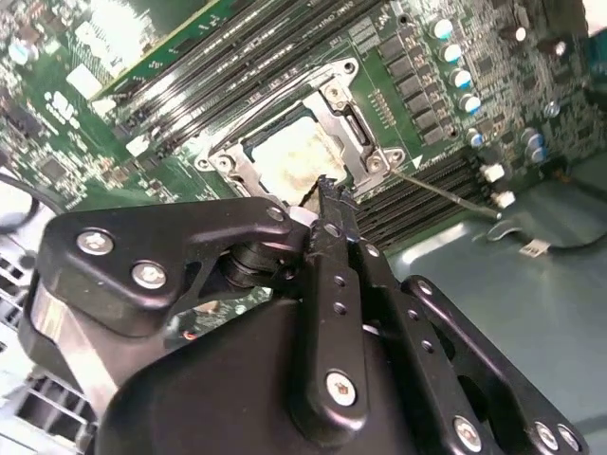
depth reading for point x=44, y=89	189 mm
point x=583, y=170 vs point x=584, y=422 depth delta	76 mm
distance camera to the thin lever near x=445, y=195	224 mm
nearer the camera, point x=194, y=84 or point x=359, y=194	Point x=194, y=84
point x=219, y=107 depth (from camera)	192 mm
